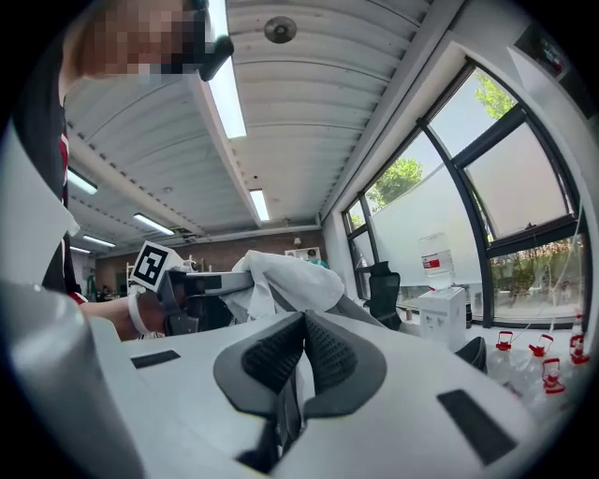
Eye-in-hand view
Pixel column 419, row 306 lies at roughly 3 feet from the camera.
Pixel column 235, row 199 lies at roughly 11 feet from the camera.
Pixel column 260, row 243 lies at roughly 16 feet from the camera.
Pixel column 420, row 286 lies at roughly 6 feet from the camera.
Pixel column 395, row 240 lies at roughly 7 feet from the camera.
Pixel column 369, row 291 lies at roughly 11 feet from the camera.
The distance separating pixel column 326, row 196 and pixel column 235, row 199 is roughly 8 feet.
